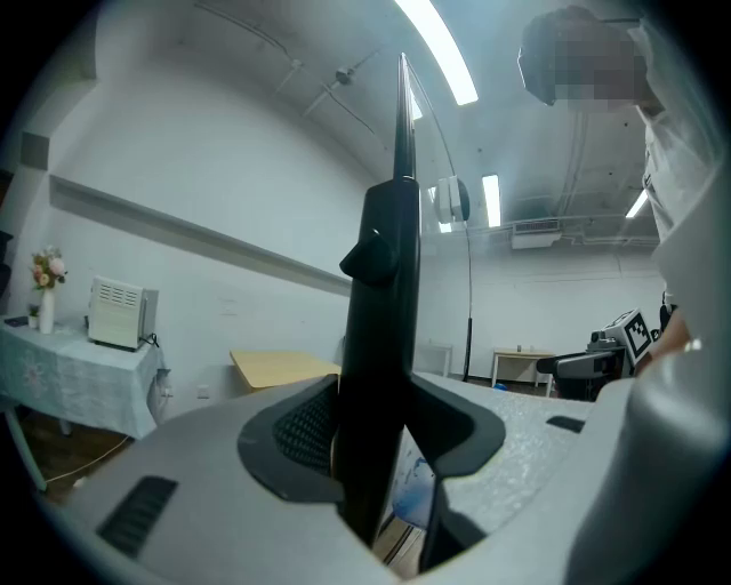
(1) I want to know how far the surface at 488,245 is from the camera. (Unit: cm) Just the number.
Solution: 364.7
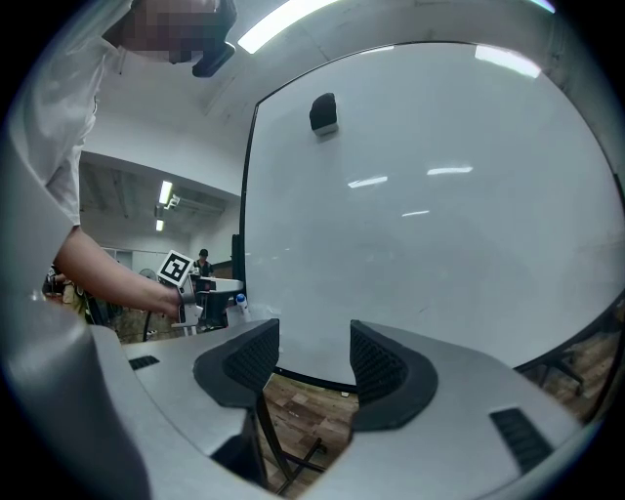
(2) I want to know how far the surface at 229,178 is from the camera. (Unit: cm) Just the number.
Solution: 179.4
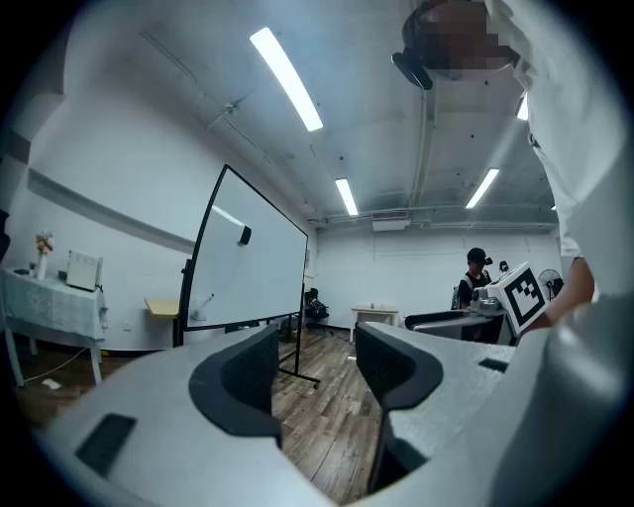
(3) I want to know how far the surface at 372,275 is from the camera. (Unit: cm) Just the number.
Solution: 412.2
